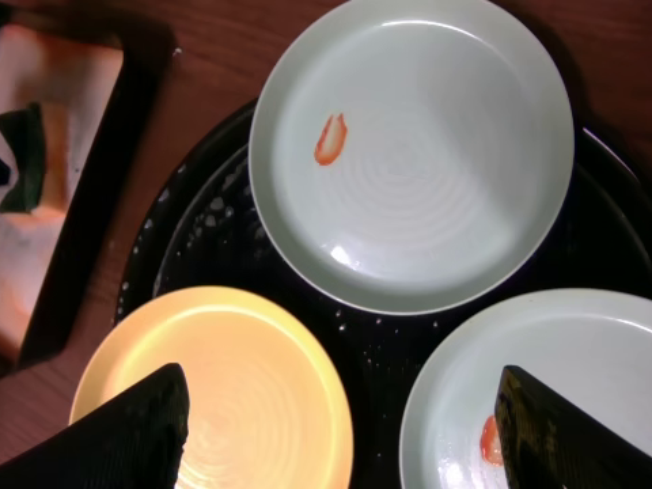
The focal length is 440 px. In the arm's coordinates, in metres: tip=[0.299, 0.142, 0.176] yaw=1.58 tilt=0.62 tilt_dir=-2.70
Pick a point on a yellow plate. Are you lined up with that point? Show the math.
Yellow plate: at (269, 439)
Where the gripper would land if lowered vertically: (424, 337)
Error right in the image: about -0.097 m
Error up in the image: about -0.066 m
Image right, in the arm's axes = (cos(yaw), sin(yaw)) = (cos(1.58), sin(1.58)) = (-0.009, 1.000)
Image up, in the arm's axes = (-sin(yaw), cos(yaw)) = (-1.000, -0.009)
Move = error right * image right + error up * image up = -0.097 * (-0.009, 1.000) + (-0.066) * (-1.000, -0.009) = (0.067, -0.096) m
Target = tip + move = (0.299, 0.142) + (0.067, -0.096) = (0.366, 0.046) m
Distance to move = sqrt(0.067^2 + (-0.096)^2) = 0.117 m
Lined up (within 0.02 m)? 0.117 >= 0.02, so no
